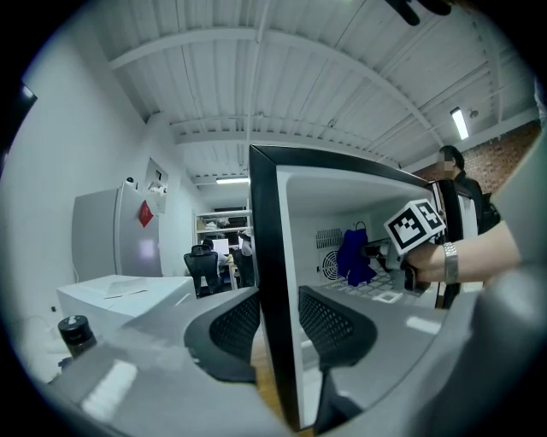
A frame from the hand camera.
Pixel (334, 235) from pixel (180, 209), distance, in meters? approximately 2.781 m
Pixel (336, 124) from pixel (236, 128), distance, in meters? approximately 1.685 m
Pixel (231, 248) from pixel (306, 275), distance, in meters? approximately 3.164 m
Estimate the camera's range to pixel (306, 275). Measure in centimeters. approximately 31.1 cm
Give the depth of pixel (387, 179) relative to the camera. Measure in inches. approximately 5.4 in
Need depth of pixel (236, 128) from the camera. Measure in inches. approximately 70.9 in
